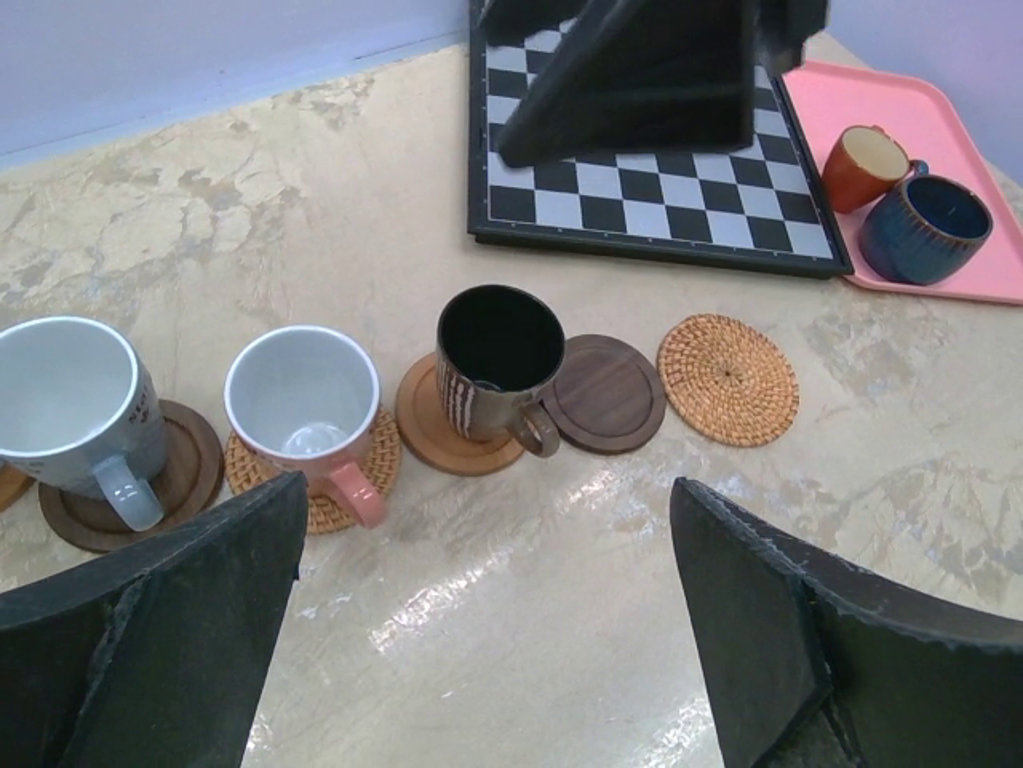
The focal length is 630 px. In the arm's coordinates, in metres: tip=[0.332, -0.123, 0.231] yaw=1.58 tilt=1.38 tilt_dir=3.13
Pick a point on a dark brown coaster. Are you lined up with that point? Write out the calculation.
Dark brown coaster: pixel (186, 487)
Spot straight below the gripper: (441, 641)
Gap right in the picture ≈ -0.144 m
Gap up in the picture ≈ 0.073 m
Picture right, in the arm's axes = (cos(yaw), sin(yaw)) = (cos(1.58), sin(1.58)) = (-0.009, 1.000)
Picture up, in the arm's axes = (-sin(yaw), cos(yaw)) = (-1.000, -0.009)
Move = gap right × picture right + gap up × picture up = -0.144 × (-0.009, 1.000) + 0.073 × (-1.000, -0.009) = (-0.072, -0.145) m
New position = tip + move = (0.332, -0.123) + (-0.072, -0.145) = (0.260, -0.268) m
Length of the move = √((-0.072)² + (-0.145)²) = 0.162 m
Lined up (within 0.02 m)? 0.162 ≥ 0.02, so no
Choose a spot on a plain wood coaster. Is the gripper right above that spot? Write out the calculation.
Plain wood coaster: pixel (438, 447)
Spot straight below the gripper: (441, 641)
Gap right in the picture ≈ -0.009 m
Gap up in the picture ≈ 0.109 m
Picture right, in the arm's axes = (cos(yaw), sin(yaw)) = (cos(1.58), sin(1.58)) = (-0.009, 1.000)
Picture up, in the arm's axes = (-sin(yaw), cos(yaw)) = (-1.000, -0.009)
Move = gap right × picture right + gap up × picture up = -0.009 × (-0.009, 1.000) + 0.109 × (-1.000, -0.009) = (-0.109, -0.010) m
New position = tip + move = (0.332, -0.123) + (-0.109, -0.010) = (0.223, -0.133) m
Length of the move = √((-0.109)² + (-0.010)²) = 0.109 m
Lined up (within 0.02 m)? 0.109 ≥ 0.02, so no
